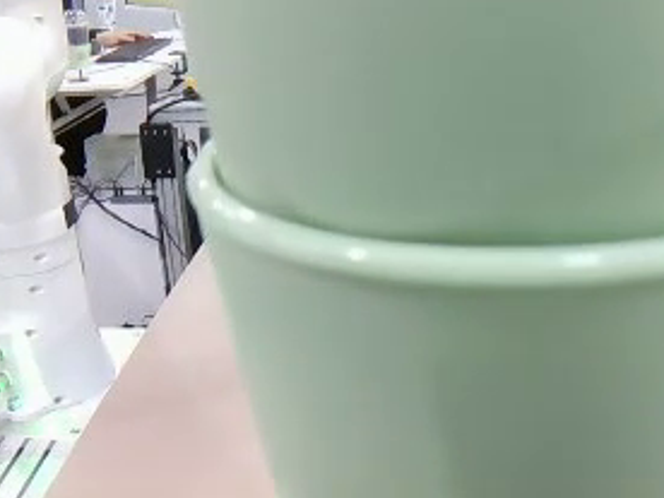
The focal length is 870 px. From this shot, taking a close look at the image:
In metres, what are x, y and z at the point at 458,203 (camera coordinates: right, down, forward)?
(0.009, -0.003, 0.060)

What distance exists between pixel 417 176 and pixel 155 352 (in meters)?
0.68

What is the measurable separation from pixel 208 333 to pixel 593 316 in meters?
0.69

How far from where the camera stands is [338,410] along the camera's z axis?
7.3 cm

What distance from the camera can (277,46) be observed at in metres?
0.06

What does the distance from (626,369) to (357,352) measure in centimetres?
2.1

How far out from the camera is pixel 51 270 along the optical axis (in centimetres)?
85.7

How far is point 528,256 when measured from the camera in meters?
0.06

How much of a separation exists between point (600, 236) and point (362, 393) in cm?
2.4

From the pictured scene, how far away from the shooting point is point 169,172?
2524 mm

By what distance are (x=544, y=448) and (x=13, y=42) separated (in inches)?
30.35

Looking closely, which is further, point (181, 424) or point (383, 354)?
point (181, 424)

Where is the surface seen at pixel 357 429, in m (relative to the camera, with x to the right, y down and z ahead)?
(0.002, 0.015, 0.072)

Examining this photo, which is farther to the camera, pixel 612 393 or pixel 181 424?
pixel 181 424

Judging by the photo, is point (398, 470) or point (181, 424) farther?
point (181, 424)

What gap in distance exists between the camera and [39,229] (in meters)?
0.83

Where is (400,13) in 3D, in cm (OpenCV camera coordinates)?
(0.4, -1.5, 5.5)

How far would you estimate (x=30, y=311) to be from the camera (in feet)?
2.81

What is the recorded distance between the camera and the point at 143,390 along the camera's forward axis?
2.135ft

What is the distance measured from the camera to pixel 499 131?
0.184 feet
